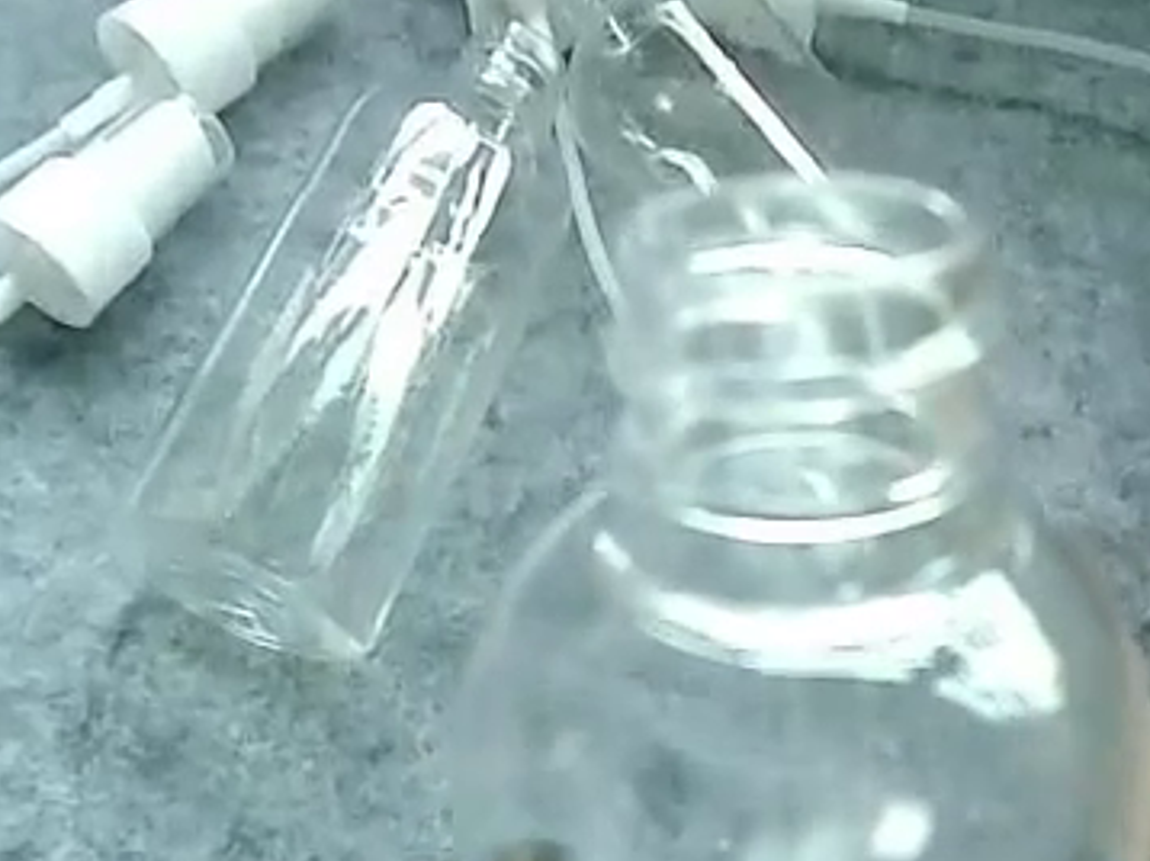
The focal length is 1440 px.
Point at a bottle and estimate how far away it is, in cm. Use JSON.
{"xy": [319, 435], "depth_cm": 24.6}
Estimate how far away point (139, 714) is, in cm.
22.4
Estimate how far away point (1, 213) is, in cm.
23.1
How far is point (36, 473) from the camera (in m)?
0.237
